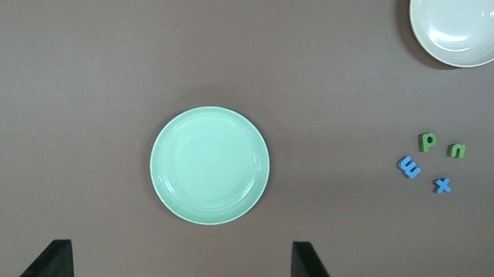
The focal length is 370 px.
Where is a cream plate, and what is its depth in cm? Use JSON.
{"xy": [458, 7], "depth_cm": 64.3}
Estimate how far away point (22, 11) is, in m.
0.632
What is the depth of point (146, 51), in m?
0.640
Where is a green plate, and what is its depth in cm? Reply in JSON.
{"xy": [209, 166], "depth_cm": 64.5}
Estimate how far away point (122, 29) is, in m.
0.638
